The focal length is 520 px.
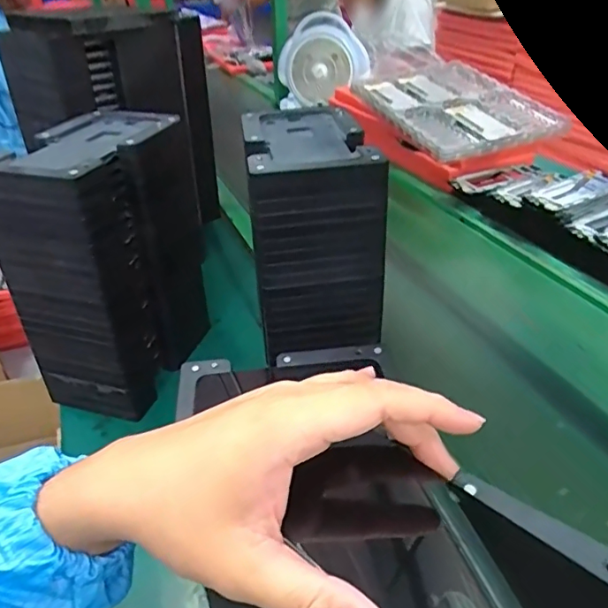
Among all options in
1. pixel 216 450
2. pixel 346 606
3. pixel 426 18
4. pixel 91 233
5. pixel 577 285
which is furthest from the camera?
pixel 426 18

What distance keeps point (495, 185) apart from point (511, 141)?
3.78 inches

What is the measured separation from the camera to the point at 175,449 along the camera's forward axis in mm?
234

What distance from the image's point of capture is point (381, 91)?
1.226m

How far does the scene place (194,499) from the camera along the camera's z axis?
0.707 ft

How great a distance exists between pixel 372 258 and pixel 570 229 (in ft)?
1.648

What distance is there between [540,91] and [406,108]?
1.685 meters

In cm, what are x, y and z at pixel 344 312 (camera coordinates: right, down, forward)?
(3.8, 0.8, 49.3)

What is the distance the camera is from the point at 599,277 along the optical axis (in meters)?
0.765

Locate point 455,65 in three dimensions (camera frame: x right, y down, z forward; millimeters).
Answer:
(390, -613, 1345)

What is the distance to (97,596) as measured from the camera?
264 millimetres

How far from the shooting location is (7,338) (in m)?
1.879

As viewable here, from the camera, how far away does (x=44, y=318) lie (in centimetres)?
50.6

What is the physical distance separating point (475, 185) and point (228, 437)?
3.024ft

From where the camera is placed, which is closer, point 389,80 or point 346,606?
point 346,606

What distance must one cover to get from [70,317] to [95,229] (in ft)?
0.331

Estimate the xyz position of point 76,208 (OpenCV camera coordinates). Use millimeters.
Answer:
(-184, -78, 423)

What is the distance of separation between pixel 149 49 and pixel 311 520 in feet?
2.074

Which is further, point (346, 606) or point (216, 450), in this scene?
point (216, 450)

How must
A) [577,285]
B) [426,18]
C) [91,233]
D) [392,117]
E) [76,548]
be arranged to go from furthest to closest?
[426,18] → [392,117] → [577,285] → [91,233] → [76,548]

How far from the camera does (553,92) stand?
2.408 m

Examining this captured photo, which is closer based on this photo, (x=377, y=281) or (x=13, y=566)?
(x=13, y=566)

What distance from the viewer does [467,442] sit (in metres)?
0.507
